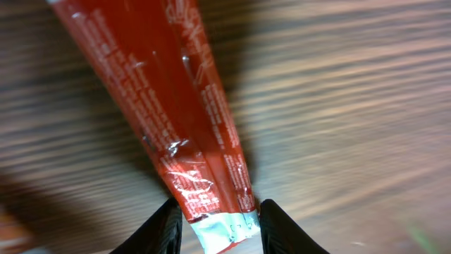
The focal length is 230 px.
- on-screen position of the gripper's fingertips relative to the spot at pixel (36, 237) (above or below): above
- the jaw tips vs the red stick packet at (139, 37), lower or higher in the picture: lower
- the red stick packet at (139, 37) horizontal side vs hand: left
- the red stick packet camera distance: 56 millimetres
